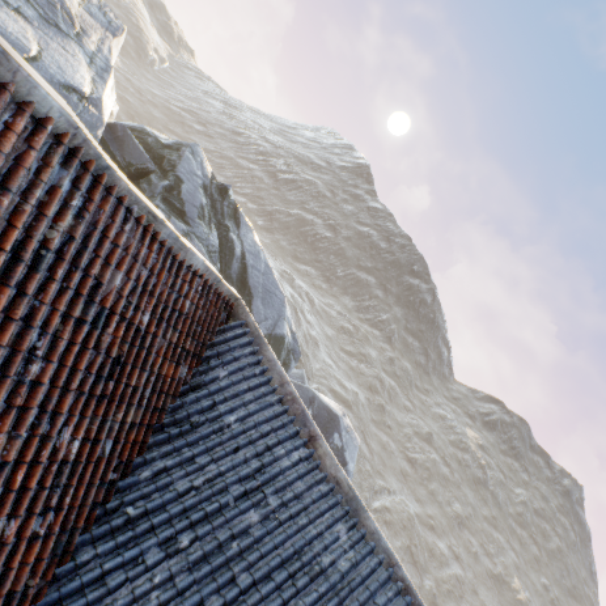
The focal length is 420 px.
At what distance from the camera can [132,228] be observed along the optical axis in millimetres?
4744

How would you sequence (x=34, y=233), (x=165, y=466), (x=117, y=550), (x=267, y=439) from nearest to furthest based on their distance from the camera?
(x=34, y=233) < (x=117, y=550) < (x=165, y=466) < (x=267, y=439)

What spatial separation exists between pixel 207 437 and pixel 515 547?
8710cm

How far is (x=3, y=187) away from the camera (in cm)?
323

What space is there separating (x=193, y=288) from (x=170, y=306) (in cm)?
48

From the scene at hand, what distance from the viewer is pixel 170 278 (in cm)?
559

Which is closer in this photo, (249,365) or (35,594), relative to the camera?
(35,594)

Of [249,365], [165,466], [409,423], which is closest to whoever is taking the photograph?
[165,466]

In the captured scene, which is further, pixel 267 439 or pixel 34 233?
pixel 267 439

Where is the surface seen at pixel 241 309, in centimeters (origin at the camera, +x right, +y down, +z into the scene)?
(-109, 9, 757)

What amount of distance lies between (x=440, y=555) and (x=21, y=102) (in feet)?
191

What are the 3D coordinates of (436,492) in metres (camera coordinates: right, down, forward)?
(19.18, 26.98, 61.00)

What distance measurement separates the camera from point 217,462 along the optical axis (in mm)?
5927

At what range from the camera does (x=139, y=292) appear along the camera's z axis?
16.7 ft

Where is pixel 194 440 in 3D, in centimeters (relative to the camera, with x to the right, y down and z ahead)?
(-149, 187, 597)

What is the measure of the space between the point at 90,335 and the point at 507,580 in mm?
76092

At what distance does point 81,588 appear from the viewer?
459 cm

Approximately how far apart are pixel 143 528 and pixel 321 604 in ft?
7.68

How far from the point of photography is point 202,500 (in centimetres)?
554

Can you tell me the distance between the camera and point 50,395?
404cm

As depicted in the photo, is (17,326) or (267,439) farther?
(267,439)

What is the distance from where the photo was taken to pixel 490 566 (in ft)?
199

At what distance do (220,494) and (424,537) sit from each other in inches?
2079
